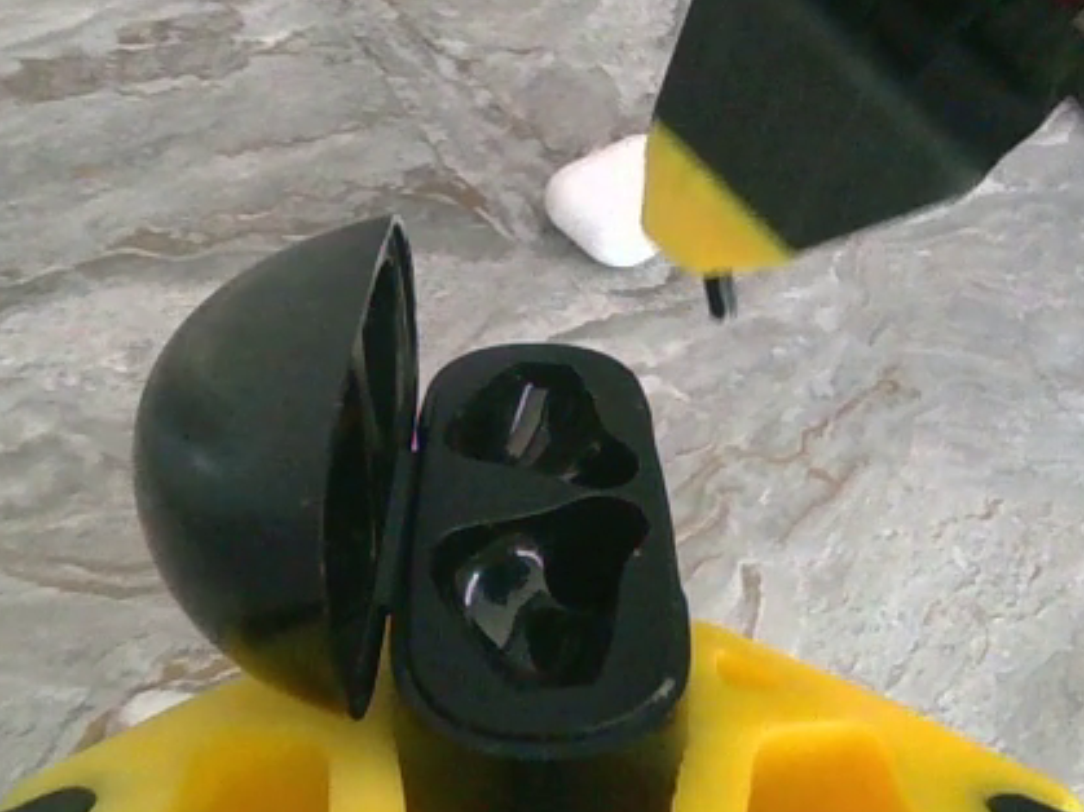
Suppose the robot wants the case lid to leave its view as fast as possible. Should it rotate the camera left or right? Answer in JSON.
Answer: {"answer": "right"}
Compared with the spot now at the image centre, does the case lid slip out of the picture later or earlier when the camera turns right? Answer in JSON.
Answer: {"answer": "earlier"}
